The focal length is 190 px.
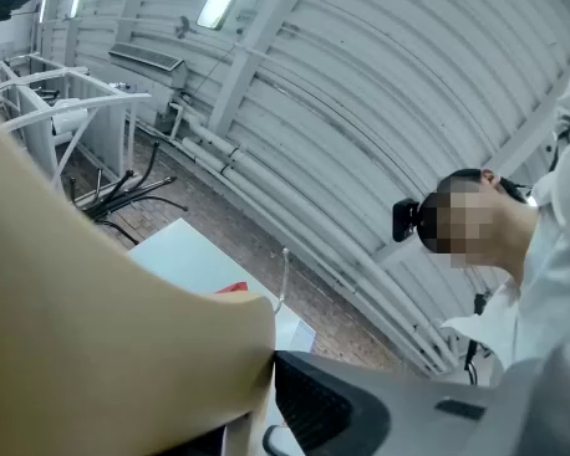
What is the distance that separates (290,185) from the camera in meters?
1.785

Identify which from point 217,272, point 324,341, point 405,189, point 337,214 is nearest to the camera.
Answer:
point 217,272

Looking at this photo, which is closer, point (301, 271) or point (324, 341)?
point (324, 341)

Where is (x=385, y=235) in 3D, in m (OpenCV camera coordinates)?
(0.924, 0.049, 1.684)

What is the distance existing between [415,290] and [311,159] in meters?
1.640

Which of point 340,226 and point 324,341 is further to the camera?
point 340,226

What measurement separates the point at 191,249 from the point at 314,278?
134.0cm

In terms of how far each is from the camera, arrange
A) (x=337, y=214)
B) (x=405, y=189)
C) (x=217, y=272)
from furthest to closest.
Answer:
(x=337, y=214) → (x=405, y=189) → (x=217, y=272)

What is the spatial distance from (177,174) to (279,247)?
1133mm

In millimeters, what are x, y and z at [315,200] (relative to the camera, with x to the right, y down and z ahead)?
(283, -255, 1771)

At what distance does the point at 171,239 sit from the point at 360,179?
1.528 meters

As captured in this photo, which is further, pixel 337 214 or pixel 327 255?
pixel 337 214

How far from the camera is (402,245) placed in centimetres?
148.2

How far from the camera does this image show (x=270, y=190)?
1620mm

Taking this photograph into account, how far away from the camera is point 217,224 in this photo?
1390 mm

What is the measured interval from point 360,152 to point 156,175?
1.675 m

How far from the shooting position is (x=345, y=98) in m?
1.311

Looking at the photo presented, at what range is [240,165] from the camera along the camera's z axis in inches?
61.18

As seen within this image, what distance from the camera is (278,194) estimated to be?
5.304 ft

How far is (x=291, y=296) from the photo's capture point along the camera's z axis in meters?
1.336

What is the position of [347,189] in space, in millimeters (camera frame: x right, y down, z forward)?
(543, -338, 1636)

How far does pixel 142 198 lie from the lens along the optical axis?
58.6 centimetres

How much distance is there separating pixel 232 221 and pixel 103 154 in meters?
1.137
